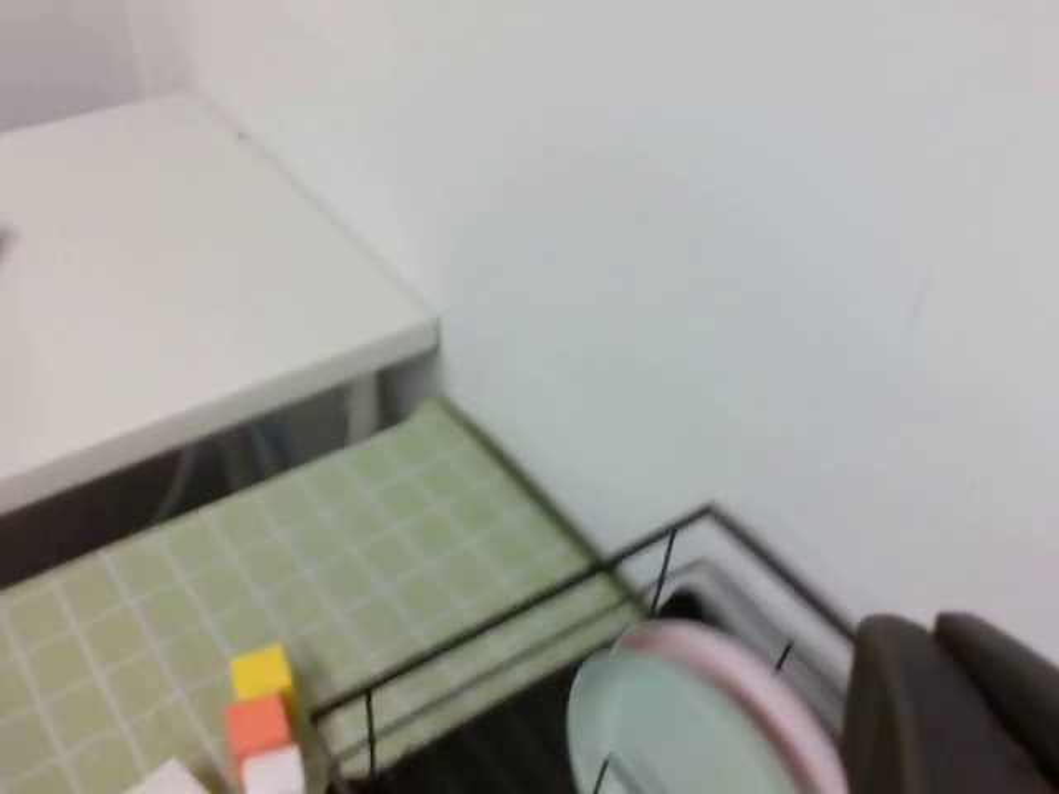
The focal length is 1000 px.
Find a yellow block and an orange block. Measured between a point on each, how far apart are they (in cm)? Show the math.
Yellow block: at (262, 670), depth ≈ 65.5 cm
Orange block: at (258, 728), depth ≈ 62.5 cm
Difference in the image plane ≈ 2.9 cm
Depth difference = 65.5 - 62.5 = 3.0 cm
Straight-line distance = √(difference in the image plane² + depth difference²) = √(2.9² + 3.0²) = 4.2 cm
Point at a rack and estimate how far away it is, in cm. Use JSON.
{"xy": [421, 768], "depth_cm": 63.7}
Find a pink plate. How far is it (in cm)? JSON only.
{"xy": [692, 645], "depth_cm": 53.9}
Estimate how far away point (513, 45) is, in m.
0.69
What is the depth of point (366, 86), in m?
0.90
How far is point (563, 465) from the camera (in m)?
0.84
